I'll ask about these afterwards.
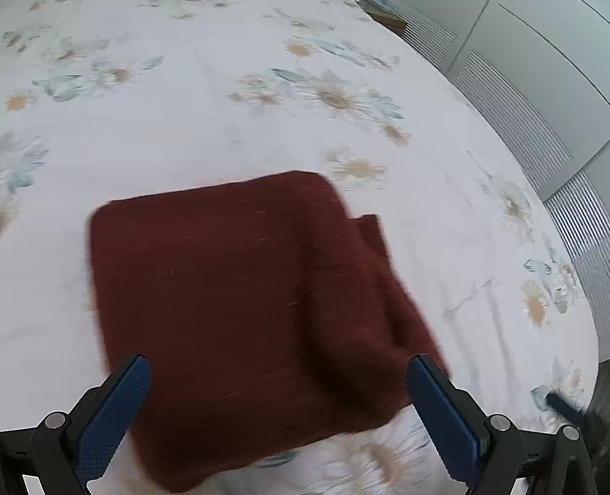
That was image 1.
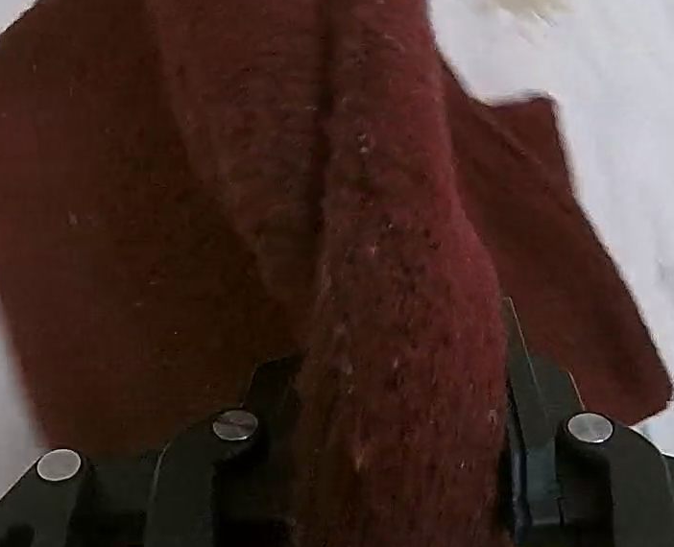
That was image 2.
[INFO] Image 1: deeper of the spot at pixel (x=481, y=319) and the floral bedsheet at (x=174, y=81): The floral bedsheet at (x=174, y=81)
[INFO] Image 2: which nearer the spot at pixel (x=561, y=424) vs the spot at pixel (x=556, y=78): The spot at pixel (x=561, y=424)
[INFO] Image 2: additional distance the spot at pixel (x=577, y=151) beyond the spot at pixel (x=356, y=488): 251 mm
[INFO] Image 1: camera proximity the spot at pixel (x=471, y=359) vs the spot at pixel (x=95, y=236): The spot at pixel (x=95, y=236)
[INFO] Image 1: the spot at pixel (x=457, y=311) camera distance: 307 mm
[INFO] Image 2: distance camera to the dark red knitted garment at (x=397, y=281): 77 mm
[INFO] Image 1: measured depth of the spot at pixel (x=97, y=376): 185 mm
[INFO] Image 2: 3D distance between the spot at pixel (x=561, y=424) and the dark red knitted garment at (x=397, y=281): 32 mm
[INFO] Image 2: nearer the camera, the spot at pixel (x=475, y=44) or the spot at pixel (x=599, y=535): The spot at pixel (x=599, y=535)
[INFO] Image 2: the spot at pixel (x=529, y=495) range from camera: 71 mm
